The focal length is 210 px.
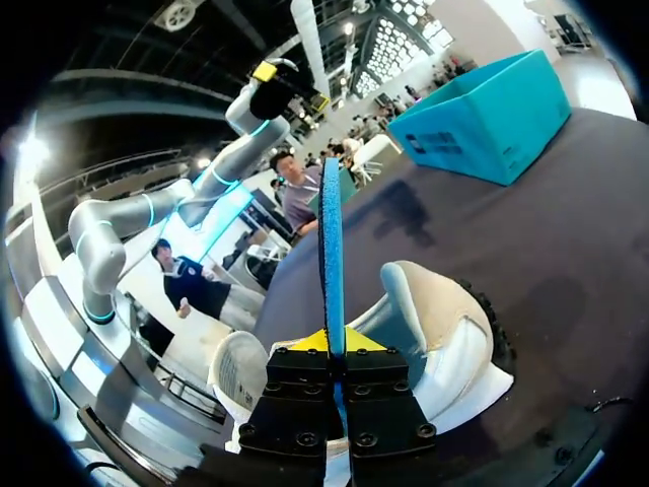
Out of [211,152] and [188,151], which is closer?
[188,151]

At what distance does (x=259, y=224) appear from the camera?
4.198 m

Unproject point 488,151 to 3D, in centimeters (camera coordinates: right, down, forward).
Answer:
(20.0, -13.1, 21.3)

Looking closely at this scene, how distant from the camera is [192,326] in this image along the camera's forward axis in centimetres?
211.1

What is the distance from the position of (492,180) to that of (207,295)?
205.4cm

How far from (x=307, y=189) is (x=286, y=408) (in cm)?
164.4

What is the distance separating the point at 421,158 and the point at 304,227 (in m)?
1.323

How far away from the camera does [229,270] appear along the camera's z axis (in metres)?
2.998

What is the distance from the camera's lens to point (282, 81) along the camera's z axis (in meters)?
0.270

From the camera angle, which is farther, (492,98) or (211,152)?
(211,152)

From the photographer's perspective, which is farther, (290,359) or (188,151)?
(188,151)

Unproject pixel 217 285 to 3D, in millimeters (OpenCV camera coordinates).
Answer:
(-1119, 332, 1728)

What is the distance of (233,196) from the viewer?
6.762 feet

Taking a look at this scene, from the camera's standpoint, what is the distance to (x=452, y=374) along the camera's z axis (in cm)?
7.9

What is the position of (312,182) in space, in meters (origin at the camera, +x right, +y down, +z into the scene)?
(-0.204, -0.529, 1.615)

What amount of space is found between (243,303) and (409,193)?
5.923 ft

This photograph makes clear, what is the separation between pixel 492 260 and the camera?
0.180 metres

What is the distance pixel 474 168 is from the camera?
0.916 ft

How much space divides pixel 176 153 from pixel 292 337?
22.567 feet

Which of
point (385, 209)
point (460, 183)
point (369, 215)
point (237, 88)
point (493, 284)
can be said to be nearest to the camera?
point (493, 284)

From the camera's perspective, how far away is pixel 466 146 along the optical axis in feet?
0.822

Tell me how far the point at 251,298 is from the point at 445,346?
79.31 inches

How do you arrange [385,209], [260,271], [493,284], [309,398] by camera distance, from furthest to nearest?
[260,271] > [385,209] > [493,284] > [309,398]
